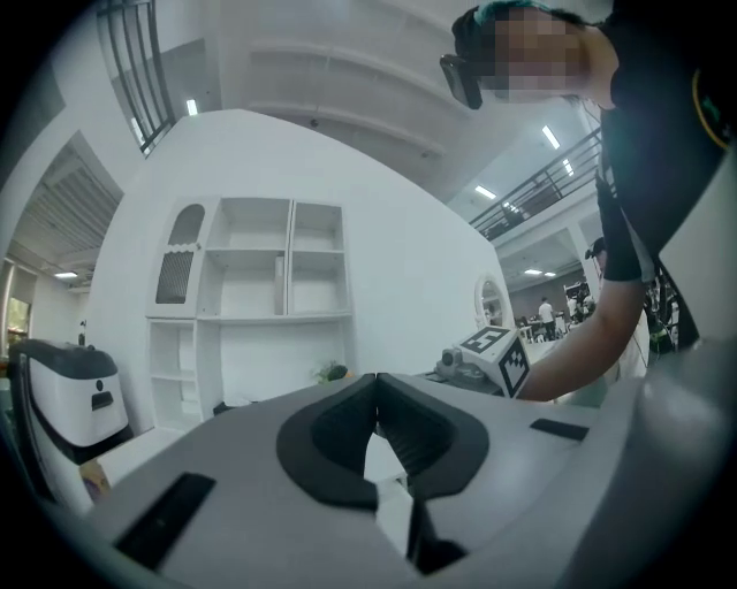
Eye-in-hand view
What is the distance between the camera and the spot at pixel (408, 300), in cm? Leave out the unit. 123.3
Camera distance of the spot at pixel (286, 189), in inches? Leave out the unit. 43.7
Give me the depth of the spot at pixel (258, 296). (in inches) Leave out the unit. 35.1
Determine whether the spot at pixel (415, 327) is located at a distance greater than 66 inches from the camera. no
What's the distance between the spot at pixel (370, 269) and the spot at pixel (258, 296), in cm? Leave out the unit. 72.0
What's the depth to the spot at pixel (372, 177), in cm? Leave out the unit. 149.1
